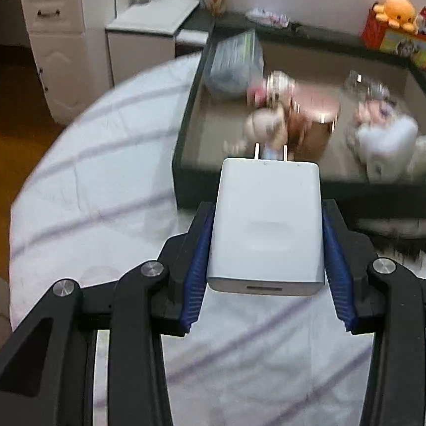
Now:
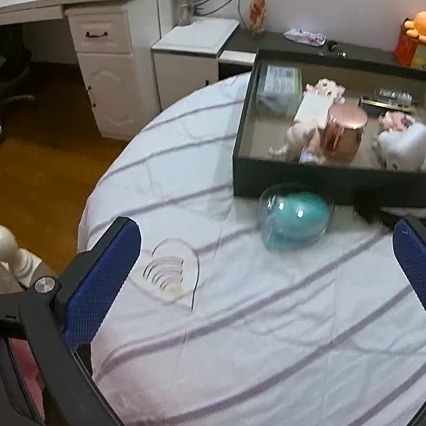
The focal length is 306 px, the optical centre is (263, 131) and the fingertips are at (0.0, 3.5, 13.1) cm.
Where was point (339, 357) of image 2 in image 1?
[318, 415]
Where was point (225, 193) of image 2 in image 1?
[166, 205]
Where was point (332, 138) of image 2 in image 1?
[297, 131]
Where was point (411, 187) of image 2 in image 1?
[397, 195]
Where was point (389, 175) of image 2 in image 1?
[370, 182]
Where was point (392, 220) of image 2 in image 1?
[377, 241]
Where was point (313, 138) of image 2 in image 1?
[278, 131]
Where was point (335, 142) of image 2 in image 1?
[302, 137]
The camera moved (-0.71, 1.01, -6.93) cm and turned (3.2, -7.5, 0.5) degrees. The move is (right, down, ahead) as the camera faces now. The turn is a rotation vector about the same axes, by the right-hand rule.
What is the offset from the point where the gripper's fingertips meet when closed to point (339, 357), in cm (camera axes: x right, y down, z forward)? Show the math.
In image 1: (318, 415)
Lens distortion: too large to triangulate
Depth ≈ 17.8 cm
Right of the camera ≈ 5.7 cm
Down from the camera ≈ 17.0 cm
Offset = (right, down, depth) - fingertips = (5.7, 17.0, 17.8) - (0.0, 3.5, 13.1) = (5.7, 13.5, 4.7) cm
If I closed now, would that point be between the fingertips? no
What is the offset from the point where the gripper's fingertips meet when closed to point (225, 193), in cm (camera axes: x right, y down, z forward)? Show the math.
In image 1: (166, 205)
Lens distortion: too large to triangulate
Depth ≈ 30.2 cm
Right of the camera ≈ -3.9 cm
Down from the camera ≈ 6.2 cm
Offset = (right, down, depth) - fingertips = (-3.9, 6.2, 30.2) - (0.0, 3.5, 13.1) = (-3.9, 2.7, 17.1) cm
If I closed now, would that point be between the fingertips? no
